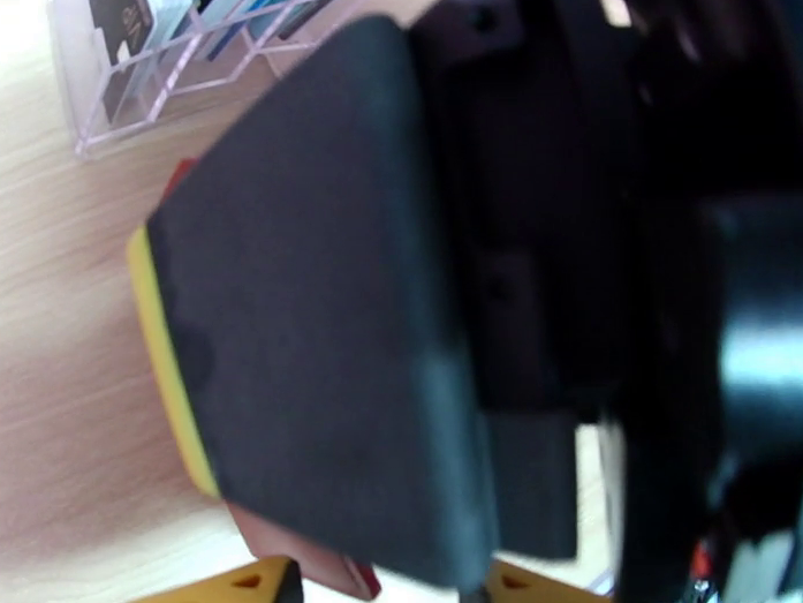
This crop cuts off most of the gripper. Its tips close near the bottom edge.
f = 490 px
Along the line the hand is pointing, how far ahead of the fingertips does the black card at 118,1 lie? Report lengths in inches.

4.1 inches.

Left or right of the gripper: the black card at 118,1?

Left.

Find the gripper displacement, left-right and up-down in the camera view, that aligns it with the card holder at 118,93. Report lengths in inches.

Left by 3.7 inches; up by 3.9 inches.

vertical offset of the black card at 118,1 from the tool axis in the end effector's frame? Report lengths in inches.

Up by 5.3 inches.

